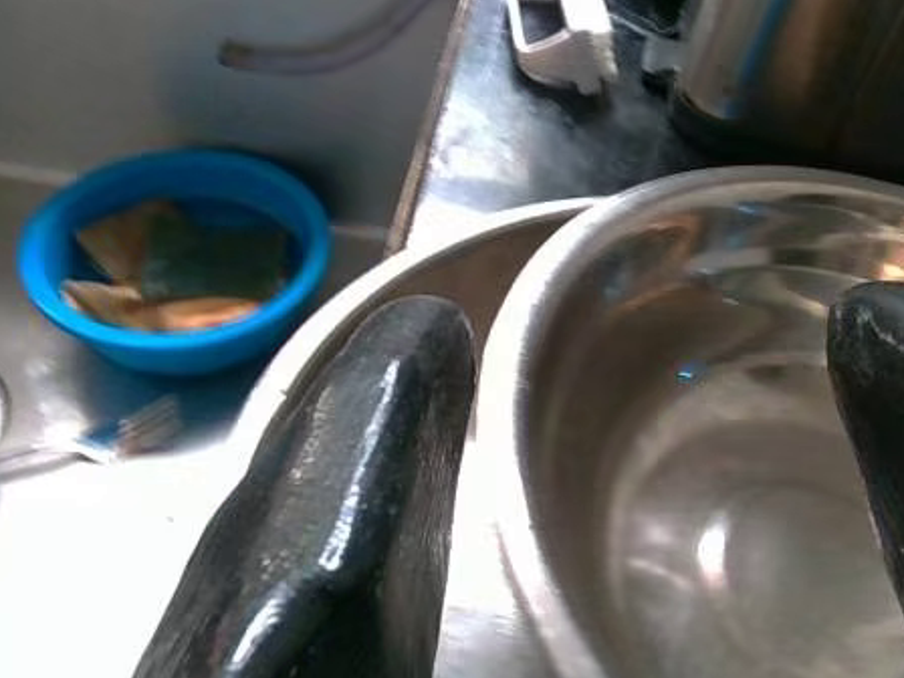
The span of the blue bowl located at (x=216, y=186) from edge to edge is 15.6cm.
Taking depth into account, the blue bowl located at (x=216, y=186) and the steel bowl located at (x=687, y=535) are 40.9cm apart.
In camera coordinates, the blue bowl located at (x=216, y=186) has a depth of 48.1cm.
